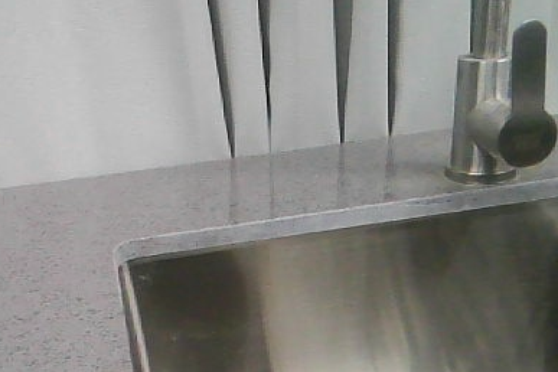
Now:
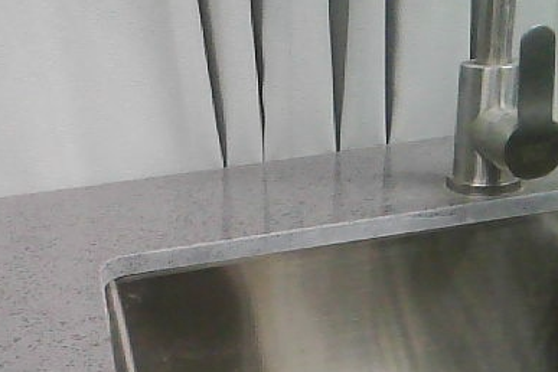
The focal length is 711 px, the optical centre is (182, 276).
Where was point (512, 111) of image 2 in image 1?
[506, 103]
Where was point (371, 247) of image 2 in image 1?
[371, 232]
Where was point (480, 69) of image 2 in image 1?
[476, 63]
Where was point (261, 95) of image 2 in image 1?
[268, 89]
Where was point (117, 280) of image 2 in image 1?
[129, 262]
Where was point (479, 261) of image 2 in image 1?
[475, 247]
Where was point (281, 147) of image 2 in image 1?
[287, 139]
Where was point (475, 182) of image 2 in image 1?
[471, 171]
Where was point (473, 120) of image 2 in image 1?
[470, 111]
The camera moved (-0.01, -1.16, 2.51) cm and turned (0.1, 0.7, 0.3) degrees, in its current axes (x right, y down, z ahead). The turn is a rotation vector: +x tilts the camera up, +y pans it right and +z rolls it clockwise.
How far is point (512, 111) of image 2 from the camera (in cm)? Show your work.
Match in image 1: (506, 103)
Lens distortion: small
Without the rotation = (506, 103) rotated by (-0.1, -0.7, -0.3) degrees = (495, 104)
Parallax in x = 495 - 512 = -17 px
Pixels from centre = 495 - 182 = 313 px
Depth = (focal length * move right - pixels from centre * move ahead) / parallax = (711 * (-0.01) - 313 * 2.51) / (-17) = (-7.11 - 785.63) / (-17) = -792.74 / (-17) = 46.6 cm
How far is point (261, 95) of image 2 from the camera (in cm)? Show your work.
Match in image 1: (268, 89)
Lens distortion: small
Without the rotation = (268, 89) rotated by (-0.1, -0.7, -0.3) degrees = (258, 90)
Parallax in y = 90 - 95 = -5 px, too small to triangulate
Depth by eye: about 61.7 cm
